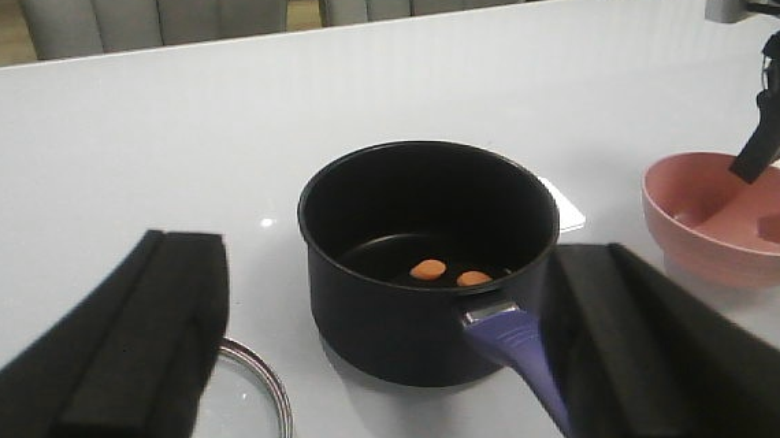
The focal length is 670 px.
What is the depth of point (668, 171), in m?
0.563
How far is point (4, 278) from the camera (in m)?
0.506
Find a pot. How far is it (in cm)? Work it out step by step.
Location: (387, 208)
Opposite edges: (425, 142), (435, 385)
Size in the image = sqrt((435 - 425)^2 + (385 - 142)^2) = 243 px
True size: about 17.3 cm
Distance = focal length * true size / size in the image = 670 * 17.3 / 243 = 47.7 cm
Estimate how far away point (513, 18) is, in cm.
103.0
